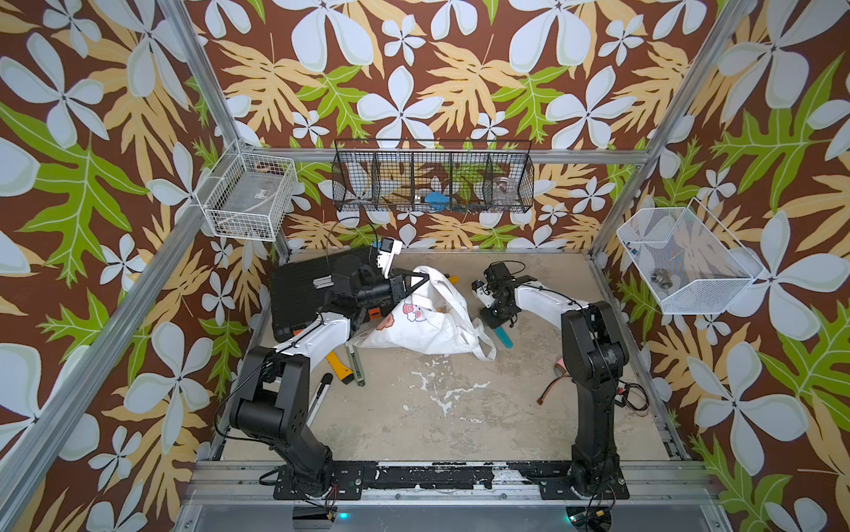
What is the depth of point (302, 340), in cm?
54.2
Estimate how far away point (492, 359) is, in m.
0.944
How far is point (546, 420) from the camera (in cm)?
85.1
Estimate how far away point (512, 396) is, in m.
0.894
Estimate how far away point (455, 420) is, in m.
0.850
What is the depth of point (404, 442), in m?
0.821
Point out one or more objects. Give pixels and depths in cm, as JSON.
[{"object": "red black cable", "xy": [552, 383], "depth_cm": 91.0}]
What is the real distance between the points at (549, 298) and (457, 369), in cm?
38.6
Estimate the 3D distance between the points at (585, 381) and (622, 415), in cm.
42.1
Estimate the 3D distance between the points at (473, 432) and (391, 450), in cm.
21.3
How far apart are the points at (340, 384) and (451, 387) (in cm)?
31.0
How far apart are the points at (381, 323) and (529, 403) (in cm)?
45.5
